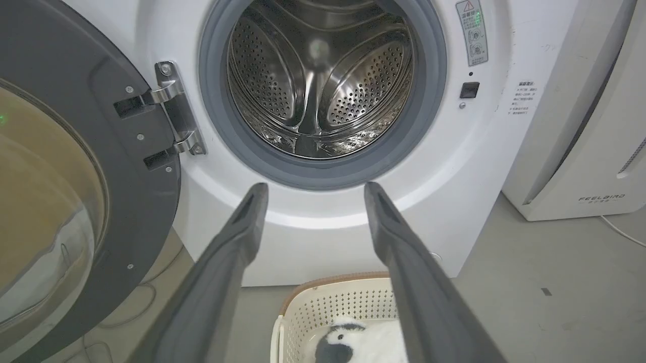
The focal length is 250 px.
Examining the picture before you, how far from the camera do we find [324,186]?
17.46 inches

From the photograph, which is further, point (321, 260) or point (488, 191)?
point (321, 260)

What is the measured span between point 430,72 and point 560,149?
548mm

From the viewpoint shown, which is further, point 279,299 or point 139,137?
point 279,299

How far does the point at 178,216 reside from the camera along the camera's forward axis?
458mm

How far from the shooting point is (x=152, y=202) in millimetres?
339

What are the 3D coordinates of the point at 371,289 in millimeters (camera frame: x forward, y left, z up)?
(497, -104, -229)

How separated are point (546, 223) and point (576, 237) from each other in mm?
79

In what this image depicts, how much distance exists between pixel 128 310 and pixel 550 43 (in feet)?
3.224

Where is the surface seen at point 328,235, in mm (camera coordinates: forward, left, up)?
(488, -16, -117)

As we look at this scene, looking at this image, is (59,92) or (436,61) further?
(436,61)

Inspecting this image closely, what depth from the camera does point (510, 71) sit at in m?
0.304

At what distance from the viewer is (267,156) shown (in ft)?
1.436

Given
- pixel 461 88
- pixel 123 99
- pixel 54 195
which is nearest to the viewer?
pixel 54 195

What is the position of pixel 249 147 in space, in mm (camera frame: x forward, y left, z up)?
(403, 117, 47)

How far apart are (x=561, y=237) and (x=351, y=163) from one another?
71.7 cm

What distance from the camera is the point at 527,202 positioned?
72.4cm

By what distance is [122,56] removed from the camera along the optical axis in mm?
271

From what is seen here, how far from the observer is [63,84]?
232 mm

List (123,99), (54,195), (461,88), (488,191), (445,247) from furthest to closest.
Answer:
1. (445,247)
2. (488,191)
3. (461,88)
4. (123,99)
5. (54,195)

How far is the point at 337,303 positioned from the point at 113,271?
39.5cm

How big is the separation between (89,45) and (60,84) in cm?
4.9

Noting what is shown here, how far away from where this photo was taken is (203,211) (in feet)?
1.474
